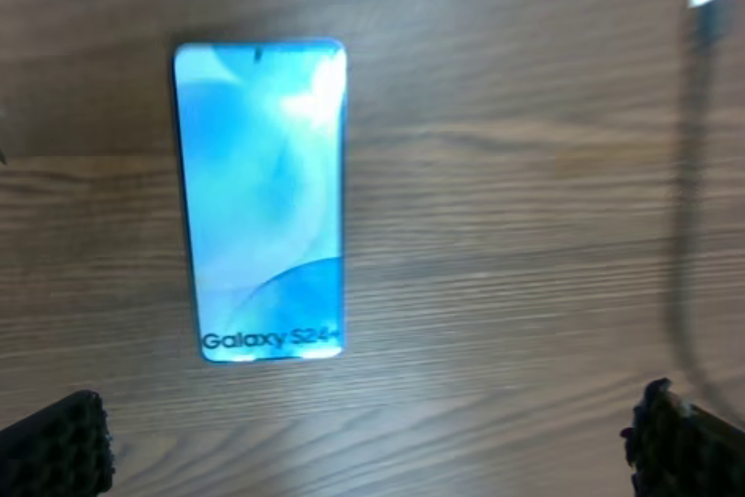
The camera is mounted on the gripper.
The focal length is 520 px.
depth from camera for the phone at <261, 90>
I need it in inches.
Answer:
8.9 inches.
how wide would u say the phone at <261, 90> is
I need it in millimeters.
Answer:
74 millimeters.
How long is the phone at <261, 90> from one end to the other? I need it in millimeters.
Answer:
155 millimeters.
